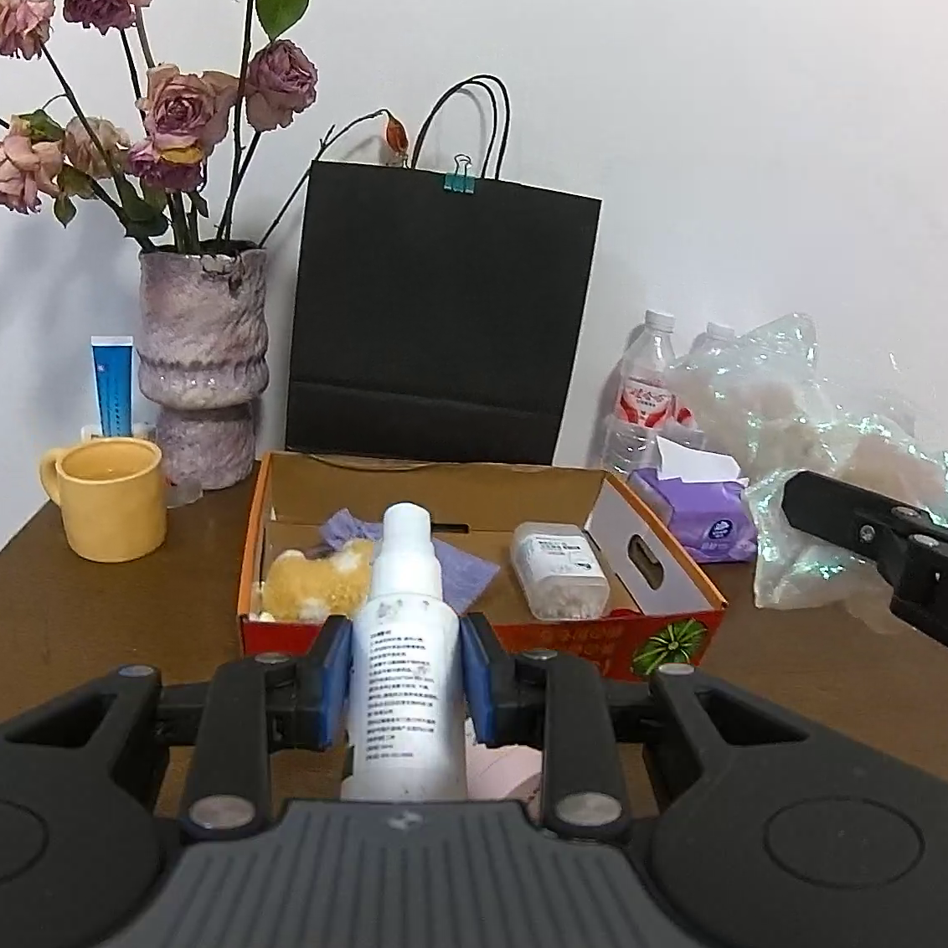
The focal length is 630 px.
**Question:** With a dark bar growing down from the image's top, would the white spray bottle near (x=409, y=667) stay uncovered longer than the blue tube?
**Answer:** Yes

**Question:** To blur out the yellow sponge for privacy, which half of the image can stay sharp, right or left?
**Answer:** Right

**Question:** To set a cup down as far from the yellow mug as possible, which side of the image should it go on, right or left?
**Answer:** Right

**Question:** If the black paper bag near (x=439, y=323) were set centered on the yellow mug, would some of the yellow mug still show around it when seen from above?
**Answer:** No

**Question:** For the quickest grab of the yellow mug, should the gripper parked at the right or left edge of the picture be used?
**Answer:** Left

**Question:** If the camera may only move in a straight line, which of the white spray bottle near (x=409, y=667) or the yellow mug is the longer trip to bump?
**Answer:** The yellow mug

